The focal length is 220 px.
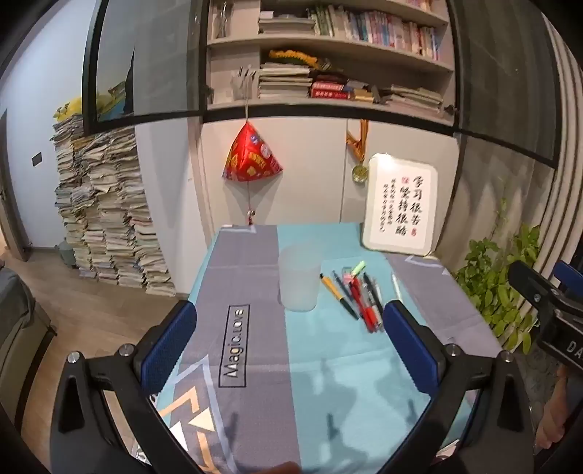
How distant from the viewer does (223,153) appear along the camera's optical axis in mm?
734

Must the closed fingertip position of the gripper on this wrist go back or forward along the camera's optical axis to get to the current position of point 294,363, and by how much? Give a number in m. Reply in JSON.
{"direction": "forward", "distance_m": 0.158}

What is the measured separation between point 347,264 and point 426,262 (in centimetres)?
21.4

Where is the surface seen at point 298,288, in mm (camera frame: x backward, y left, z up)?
(-350, -10, -81)

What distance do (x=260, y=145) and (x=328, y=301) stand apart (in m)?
0.507

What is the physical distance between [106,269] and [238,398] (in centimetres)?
136.0

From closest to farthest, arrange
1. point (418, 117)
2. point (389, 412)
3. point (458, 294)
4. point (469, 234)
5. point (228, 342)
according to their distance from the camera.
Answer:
1. point (389, 412)
2. point (228, 342)
3. point (458, 294)
4. point (418, 117)
5. point (469, 234)

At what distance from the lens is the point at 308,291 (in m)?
0.355

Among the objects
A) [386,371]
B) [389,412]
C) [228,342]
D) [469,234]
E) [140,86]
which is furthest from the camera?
[469,234]

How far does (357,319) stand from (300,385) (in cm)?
15.5

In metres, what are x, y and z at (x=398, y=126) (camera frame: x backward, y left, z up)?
(-0.694, -0.397, 0.417)

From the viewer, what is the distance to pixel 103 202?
2.728 ft

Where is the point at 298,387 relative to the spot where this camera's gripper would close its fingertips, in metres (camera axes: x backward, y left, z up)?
(-0.124, -0.009, -0.167)

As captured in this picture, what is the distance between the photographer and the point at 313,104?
676mm

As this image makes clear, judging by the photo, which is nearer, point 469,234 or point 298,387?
point 298,387

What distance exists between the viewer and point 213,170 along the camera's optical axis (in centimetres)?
76.3

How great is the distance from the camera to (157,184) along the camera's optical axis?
2.338 feet

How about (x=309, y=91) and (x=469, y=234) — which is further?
(x=469, y=234)

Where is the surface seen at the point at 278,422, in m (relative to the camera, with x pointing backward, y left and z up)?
(-0.208, 0.018, -0.229)

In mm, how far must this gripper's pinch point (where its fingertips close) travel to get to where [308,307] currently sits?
261

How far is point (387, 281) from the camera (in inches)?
17.33

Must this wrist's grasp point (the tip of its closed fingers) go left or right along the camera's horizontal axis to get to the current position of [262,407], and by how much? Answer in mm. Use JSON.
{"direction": "left", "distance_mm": 39}

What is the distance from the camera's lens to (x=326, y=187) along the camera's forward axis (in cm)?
81.9

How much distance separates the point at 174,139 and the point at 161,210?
0.288 m

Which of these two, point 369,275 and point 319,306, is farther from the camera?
point 369,275

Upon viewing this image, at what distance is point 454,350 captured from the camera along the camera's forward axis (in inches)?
2.46

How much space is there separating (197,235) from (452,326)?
87.0 cm
